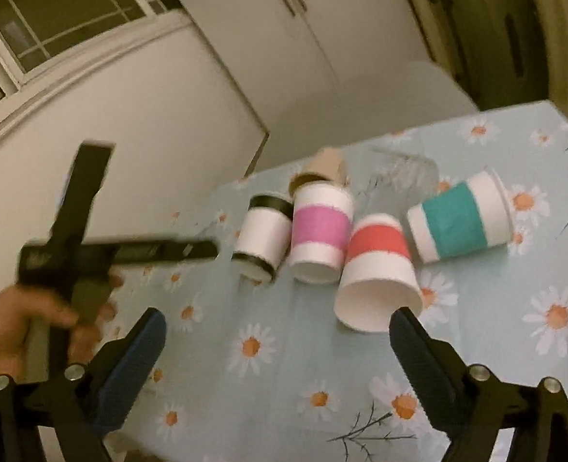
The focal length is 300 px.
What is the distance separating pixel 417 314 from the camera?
220 mm

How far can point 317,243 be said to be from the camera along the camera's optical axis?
28.6 cm

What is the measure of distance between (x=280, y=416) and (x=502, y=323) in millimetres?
209

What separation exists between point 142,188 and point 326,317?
2.835ft

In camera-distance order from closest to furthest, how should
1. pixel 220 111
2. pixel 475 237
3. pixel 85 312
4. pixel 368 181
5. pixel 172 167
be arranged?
pixel 85 312 → pixel 475 237 → pixel 368 181 → pixel 172 167 → pixel 220 111

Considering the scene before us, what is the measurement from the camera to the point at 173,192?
41.72 inches

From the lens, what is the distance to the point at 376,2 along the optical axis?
101.3cm

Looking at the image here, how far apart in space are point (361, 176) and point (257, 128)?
55.47 inches

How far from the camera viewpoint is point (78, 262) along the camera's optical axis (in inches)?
6.61

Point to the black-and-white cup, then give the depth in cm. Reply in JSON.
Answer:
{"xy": [262, 238], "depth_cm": 34.1}

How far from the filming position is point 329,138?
0.62 m

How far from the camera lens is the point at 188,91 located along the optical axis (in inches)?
47.35

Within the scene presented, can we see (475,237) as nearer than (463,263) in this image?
Yes

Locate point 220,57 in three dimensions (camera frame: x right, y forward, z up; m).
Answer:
(-0.342, 1.397, 0.950)

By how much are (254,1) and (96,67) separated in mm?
828

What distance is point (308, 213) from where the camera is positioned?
1.011 ft

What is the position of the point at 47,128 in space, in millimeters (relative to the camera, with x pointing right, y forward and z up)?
(-689, 624, 302)

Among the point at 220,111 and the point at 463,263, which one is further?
the point at 220,111
